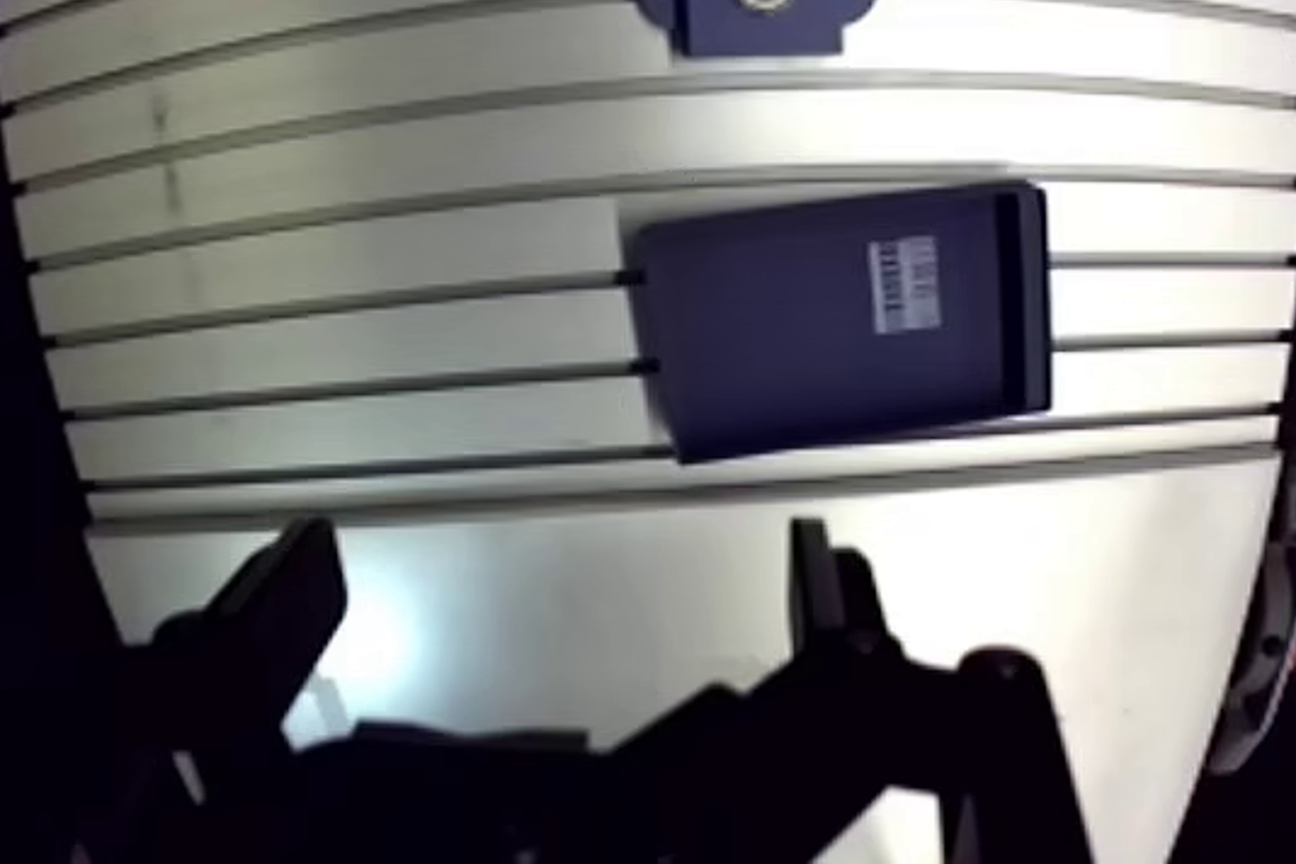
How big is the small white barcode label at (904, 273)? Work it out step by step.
Actual size ≈ 5.0 cm
Opposite edges: (901, 238), (909, 330)
Size in the image = √((909 - 901)² + (330 - 238)²) = 92 px
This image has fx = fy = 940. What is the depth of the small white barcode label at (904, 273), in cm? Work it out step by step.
Distance from the camera = focal length × actual size / size in the image = 940 × 5.0 / 92 = 51.1 cm
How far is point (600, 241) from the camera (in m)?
0.476
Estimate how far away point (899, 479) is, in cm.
53.8
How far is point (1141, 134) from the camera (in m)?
0.467
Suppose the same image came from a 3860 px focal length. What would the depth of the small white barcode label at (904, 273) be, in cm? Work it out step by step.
Distance from the camera = focal length × actual size / size in the image = 3860 × 5.0 / 92 = 209.8 cm
